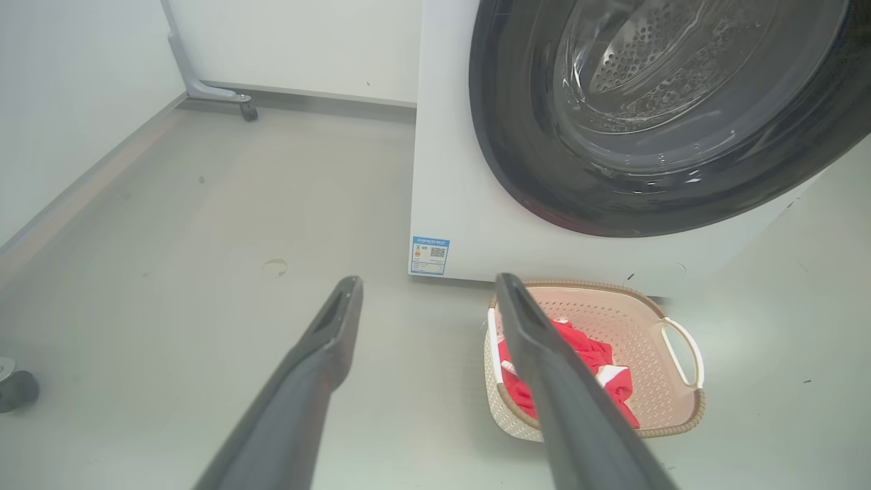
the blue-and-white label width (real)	7 centimeters
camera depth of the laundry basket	59 centimeters
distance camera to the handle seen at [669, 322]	51 centimeters
